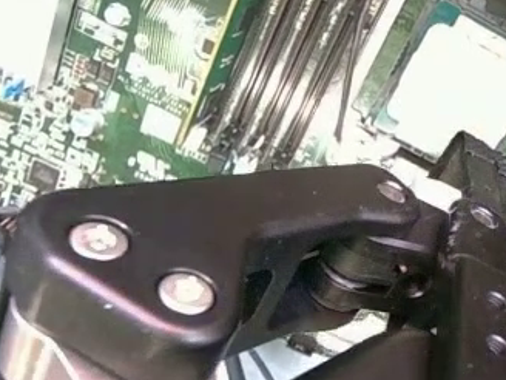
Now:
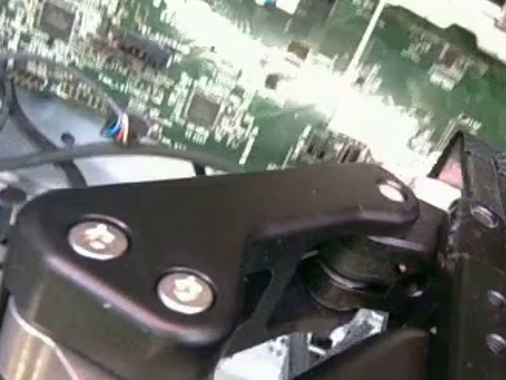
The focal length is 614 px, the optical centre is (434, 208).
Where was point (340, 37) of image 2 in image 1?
hidden
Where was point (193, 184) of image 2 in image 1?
on the gripper
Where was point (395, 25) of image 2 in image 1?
hidden
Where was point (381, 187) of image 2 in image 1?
on the gripper
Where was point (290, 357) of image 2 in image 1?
out of view
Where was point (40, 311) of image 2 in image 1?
on the gripper
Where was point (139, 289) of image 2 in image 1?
on the gripper
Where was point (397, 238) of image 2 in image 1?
on the gripper
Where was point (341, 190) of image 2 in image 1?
on the gripper
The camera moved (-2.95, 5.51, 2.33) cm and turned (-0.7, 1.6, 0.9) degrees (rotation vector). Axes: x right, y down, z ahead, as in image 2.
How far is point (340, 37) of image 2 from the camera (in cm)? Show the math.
Match in image 1: hidden, so can't triangulate
Depth by eye ~ 22.6 cm
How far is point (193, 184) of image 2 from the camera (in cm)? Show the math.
Match in image 1: it moves with the camera, so can't triangulate
Depth by eye ~ 9.1 cm
